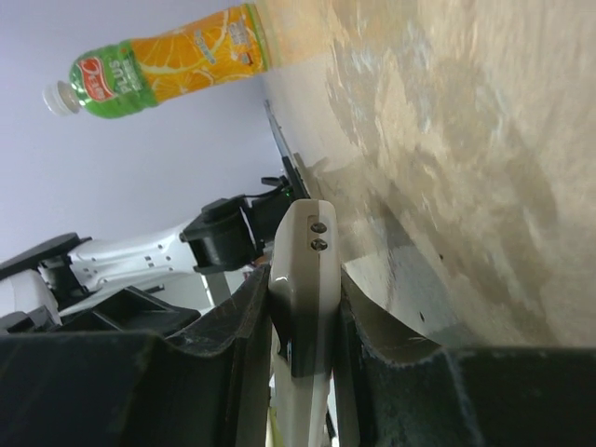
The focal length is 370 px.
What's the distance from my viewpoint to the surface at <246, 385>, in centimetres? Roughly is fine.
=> 7
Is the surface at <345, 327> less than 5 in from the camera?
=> Yes
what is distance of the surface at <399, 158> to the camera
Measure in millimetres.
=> 98
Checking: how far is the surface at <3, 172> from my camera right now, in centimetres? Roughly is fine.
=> 65
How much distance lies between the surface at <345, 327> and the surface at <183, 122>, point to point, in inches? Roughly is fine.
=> 26
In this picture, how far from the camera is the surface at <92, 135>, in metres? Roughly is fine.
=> 0.65
